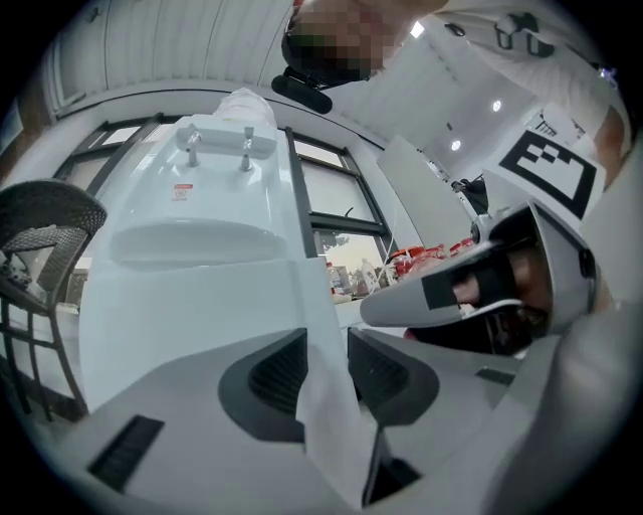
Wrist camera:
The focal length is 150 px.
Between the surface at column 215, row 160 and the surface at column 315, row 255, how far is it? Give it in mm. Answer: 727
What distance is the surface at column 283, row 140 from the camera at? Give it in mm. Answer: 334
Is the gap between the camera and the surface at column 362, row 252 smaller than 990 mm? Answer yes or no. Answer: no
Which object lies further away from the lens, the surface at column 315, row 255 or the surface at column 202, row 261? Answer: surface at column 315, row 255
